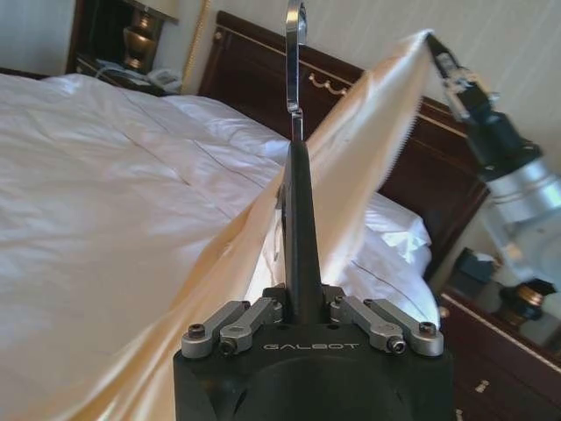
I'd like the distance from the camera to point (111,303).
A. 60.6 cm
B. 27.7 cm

A

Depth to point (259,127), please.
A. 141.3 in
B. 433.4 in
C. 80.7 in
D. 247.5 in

C

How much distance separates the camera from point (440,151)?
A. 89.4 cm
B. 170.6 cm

B

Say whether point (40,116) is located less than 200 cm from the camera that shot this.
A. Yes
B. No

A

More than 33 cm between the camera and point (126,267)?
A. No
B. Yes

B

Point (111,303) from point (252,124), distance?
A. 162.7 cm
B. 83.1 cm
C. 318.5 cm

A

